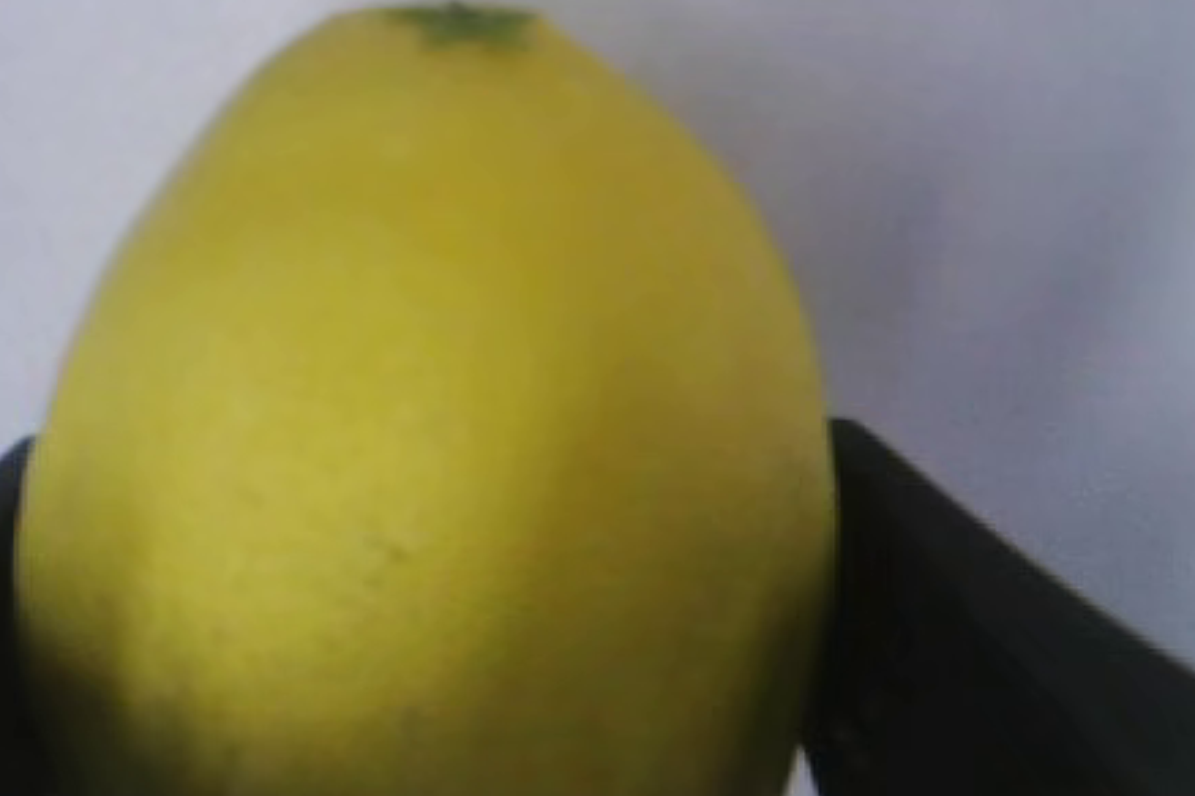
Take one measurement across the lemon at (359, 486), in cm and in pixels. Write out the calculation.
True size ≈ 5.9 cm
Opposite edges: (28, 486), (830, 486)
Size in pixels = 830 - 28 = 802 px
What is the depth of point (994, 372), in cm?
15.2
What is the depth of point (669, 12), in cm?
14.0
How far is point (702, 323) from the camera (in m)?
0.091
